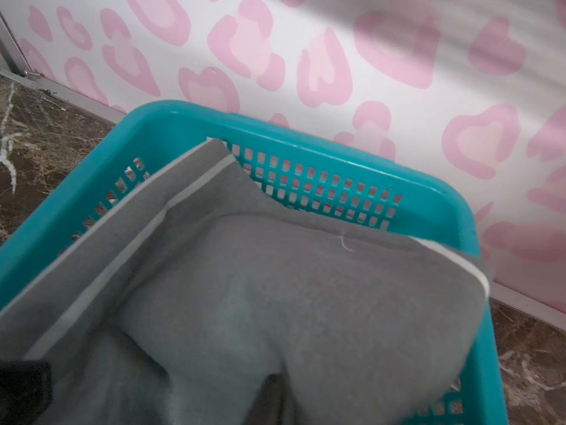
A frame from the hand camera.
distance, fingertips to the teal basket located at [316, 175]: 6.7 inches
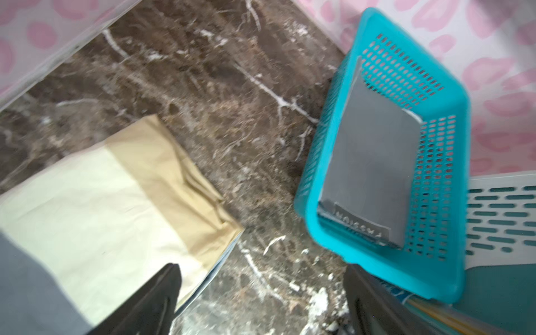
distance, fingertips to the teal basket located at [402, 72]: 16.4 inches
